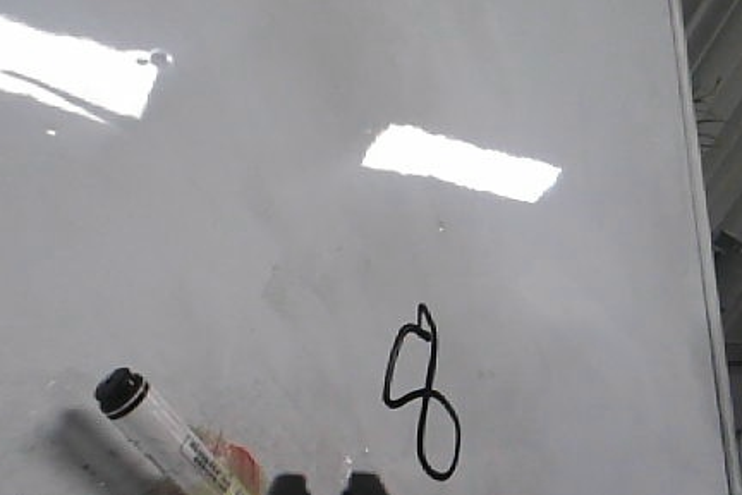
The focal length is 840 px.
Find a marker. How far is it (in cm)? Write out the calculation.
Position in the image: (152, 427)
Edges: (162, 470), (197, 437)
Size in the image = √((197 - 162)² + (470 - 437)²) = 48 px
True size ≈ 1.5 cm
Depth = focal length · true size / size in the image = 840 · 1.5 / 48 = 26.2 cm
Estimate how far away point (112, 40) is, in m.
0.291
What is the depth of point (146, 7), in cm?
30.3
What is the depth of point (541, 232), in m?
0.494
